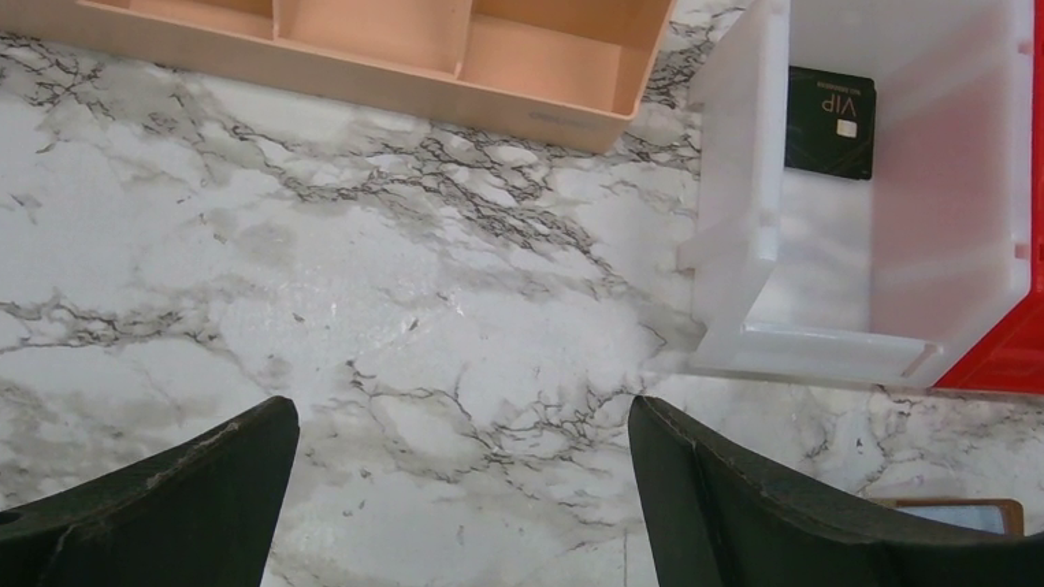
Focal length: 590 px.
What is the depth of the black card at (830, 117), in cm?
32.7
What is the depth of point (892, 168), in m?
0.307
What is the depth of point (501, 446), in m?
0.291
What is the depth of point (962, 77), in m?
0.269
